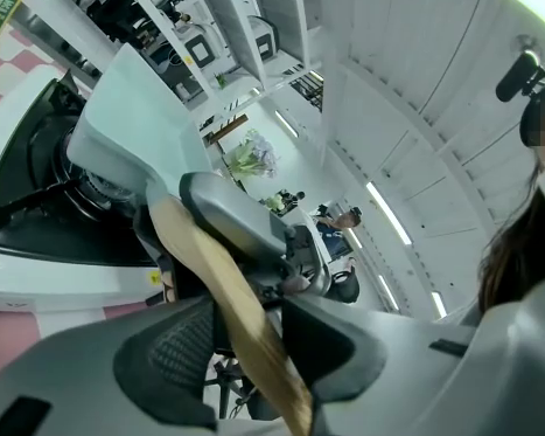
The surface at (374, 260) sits 4.7 m from the camera.
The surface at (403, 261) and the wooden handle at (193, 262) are 4.9 m apart.
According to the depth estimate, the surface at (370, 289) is 4.8 m from the camera.
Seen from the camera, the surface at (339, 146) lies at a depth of 3.7 m.
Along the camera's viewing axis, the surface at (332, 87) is 2.3 m out.
